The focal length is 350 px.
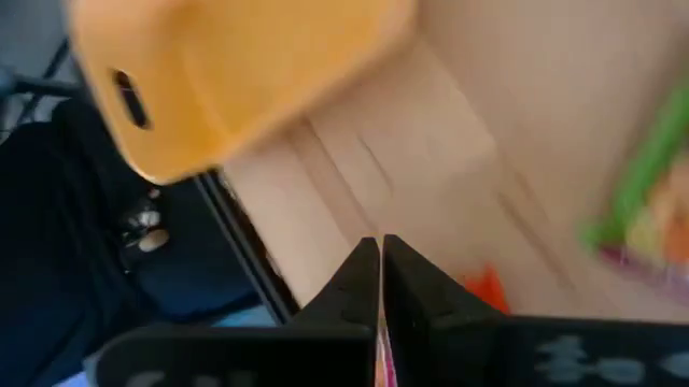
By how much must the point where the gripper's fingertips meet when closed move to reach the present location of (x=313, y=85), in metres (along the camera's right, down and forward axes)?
(-0.027, -0.076, 0.081)

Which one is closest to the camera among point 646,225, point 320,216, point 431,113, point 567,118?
point 646,225

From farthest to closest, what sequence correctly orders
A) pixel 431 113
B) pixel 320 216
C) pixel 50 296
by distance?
pixel 50 296 > pixel 320 216 > pixel 431 113

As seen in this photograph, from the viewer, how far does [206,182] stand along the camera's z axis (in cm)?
30.6

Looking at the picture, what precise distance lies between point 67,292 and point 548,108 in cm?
62.8

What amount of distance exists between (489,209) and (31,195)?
62.5cm

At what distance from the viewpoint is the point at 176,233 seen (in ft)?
1.707

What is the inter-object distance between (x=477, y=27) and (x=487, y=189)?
0.091 meters

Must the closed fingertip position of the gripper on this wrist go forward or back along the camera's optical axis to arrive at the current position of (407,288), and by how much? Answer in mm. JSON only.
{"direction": "back", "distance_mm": 34}

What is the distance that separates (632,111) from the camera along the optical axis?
0.558 ft

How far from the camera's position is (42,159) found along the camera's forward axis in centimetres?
53.4

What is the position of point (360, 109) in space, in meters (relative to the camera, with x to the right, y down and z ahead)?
(0.010, -0.055, 0.234)

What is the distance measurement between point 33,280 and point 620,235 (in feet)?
2.154

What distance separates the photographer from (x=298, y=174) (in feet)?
0.867

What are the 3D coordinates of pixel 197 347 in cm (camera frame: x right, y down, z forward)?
(-1.5, 1.6, 3.5)

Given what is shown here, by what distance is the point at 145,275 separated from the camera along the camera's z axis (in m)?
0.534

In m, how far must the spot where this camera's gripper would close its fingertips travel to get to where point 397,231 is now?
0.128

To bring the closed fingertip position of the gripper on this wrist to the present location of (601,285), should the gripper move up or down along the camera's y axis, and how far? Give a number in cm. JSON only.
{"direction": "down", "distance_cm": 3.1}

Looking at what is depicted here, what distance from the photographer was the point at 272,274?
0.291 metres

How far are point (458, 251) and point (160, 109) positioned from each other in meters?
0.225

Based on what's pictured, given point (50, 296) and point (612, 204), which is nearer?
point (612, 204)

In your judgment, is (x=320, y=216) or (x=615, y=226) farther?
(x=320, y=216)

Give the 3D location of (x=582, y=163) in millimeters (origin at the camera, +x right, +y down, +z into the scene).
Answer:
(124, -15, 182)

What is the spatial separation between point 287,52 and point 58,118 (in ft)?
1.707

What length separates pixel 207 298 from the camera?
54.5cm

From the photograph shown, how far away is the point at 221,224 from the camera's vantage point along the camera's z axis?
30.1 centimetres

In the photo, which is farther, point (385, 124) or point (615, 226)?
point (385, 124)
